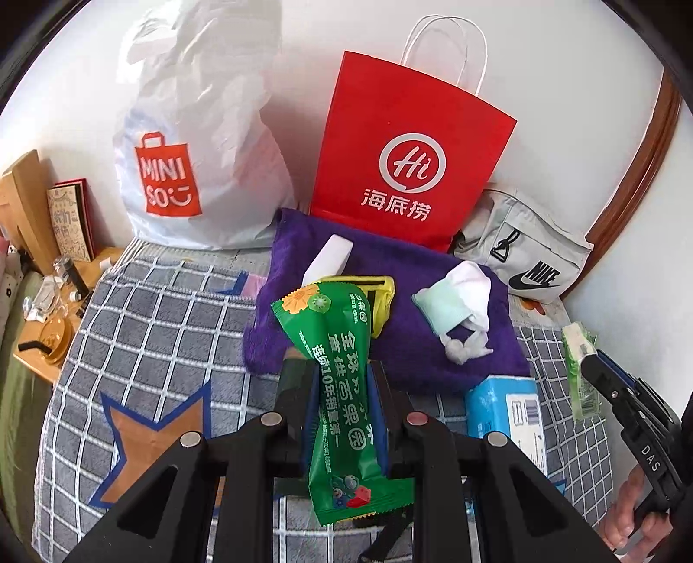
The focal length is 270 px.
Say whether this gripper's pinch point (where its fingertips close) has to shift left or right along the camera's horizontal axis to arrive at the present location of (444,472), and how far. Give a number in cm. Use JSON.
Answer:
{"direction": "right", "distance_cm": 2.5}

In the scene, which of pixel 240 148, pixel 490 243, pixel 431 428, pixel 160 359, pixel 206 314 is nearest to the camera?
pixel 431 428

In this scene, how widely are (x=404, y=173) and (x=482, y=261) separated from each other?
21.5 centimetres

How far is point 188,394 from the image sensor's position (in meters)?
0.221

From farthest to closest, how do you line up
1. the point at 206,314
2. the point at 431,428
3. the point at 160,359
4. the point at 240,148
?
the point at 206,314, the point at 160,359, the point at 240,148, the point at 431,428

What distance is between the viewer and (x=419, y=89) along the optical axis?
21.8 cm

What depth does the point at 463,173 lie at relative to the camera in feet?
0.976

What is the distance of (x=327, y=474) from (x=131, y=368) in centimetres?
24.9

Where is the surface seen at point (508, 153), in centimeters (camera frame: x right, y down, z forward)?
(31.3, -27.6, 37.2)

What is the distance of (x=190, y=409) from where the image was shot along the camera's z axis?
0.695 ft

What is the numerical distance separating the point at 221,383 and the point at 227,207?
0.613 feet

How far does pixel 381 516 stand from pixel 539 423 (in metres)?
0.205

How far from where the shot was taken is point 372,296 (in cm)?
29.8

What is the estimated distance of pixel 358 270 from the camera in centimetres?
37.0

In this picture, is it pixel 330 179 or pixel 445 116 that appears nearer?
pixel 445 116

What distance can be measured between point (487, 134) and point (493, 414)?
0.330m

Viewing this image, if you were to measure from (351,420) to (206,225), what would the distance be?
10.80 inches

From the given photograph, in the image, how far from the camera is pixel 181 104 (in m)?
0.154

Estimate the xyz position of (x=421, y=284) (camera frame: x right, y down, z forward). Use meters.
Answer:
(0.118, -0.025, 0.386)

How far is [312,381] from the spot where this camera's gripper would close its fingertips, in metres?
0.036

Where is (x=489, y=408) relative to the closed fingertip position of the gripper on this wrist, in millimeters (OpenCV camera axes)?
(157, 80, 107)

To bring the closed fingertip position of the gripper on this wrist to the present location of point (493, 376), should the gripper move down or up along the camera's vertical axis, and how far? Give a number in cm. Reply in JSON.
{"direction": "down", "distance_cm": 4.9}

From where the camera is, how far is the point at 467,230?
1.315 ft

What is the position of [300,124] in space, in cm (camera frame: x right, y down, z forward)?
(-6.5, -27.4, 34.5)

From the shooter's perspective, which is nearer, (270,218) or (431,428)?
(431,428)

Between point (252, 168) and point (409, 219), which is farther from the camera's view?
point (409, 219)

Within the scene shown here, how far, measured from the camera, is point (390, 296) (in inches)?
11.82
